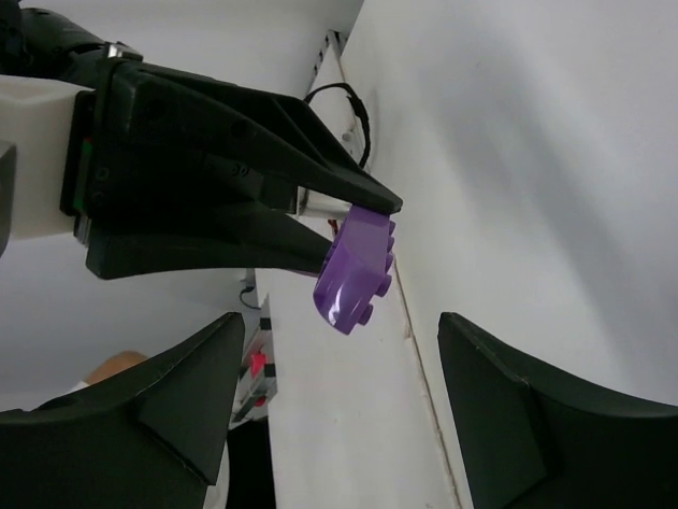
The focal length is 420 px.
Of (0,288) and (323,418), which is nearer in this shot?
(323,418)

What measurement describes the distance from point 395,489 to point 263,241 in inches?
14.90

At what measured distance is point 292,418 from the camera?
783mm

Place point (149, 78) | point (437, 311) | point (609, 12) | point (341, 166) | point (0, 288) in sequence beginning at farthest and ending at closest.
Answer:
1. point (0, 288)
2. point (437, 311)
3. point (609, 12)
4. point (341, 166)
5. point (149, 78)

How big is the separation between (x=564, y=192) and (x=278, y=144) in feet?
0.72

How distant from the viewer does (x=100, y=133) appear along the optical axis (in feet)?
0.49

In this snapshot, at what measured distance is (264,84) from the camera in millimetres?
818

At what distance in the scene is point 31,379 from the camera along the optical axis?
166.6 centimetres

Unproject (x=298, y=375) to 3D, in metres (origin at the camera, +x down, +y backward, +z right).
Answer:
(0.220, -0.771, -0.074)

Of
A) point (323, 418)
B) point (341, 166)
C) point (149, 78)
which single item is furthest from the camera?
point (323, 418)

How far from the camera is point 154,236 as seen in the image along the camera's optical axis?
17.1cm

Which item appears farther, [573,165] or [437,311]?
[437,311]

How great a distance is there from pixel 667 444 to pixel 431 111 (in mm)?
440

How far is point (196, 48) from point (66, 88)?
68.4 cm

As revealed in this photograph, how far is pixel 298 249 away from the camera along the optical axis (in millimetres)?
203

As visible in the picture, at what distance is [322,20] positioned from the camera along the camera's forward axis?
28.83 inches

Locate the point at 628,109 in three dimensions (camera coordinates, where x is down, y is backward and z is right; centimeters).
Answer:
(-8.9, -25.4, 17.8)

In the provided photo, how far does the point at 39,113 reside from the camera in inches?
5.57

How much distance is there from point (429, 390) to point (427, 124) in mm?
277

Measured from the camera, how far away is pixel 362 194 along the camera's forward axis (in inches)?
7.40

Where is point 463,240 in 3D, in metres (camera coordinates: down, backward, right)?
(-0.013, -0.386, 0.115)

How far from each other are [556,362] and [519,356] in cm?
22.6
